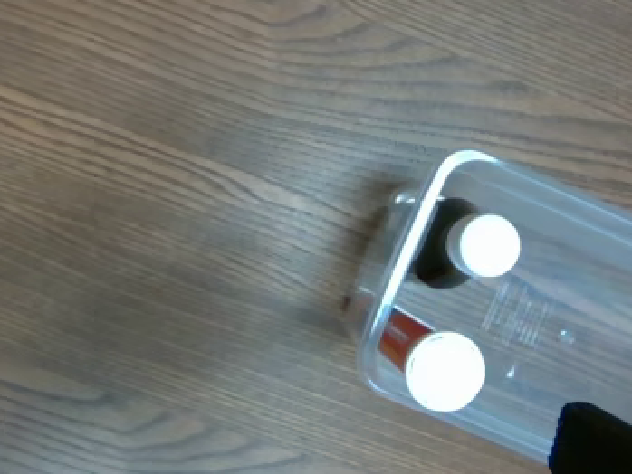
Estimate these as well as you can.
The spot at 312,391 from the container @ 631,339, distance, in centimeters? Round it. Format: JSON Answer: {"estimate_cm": 22}
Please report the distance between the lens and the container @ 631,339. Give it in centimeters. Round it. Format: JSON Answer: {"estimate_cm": 43}
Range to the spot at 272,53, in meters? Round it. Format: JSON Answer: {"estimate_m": 0.38}
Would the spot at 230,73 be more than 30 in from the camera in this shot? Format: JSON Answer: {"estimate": false}
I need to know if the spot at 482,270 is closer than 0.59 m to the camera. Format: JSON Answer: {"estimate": true}
